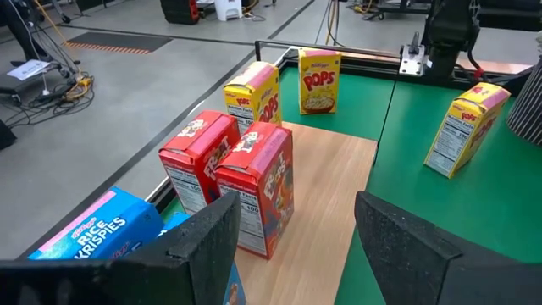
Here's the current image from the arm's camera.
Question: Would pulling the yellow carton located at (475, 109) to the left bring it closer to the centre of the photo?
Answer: yes

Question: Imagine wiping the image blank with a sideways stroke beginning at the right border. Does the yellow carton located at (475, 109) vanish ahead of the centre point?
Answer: yes

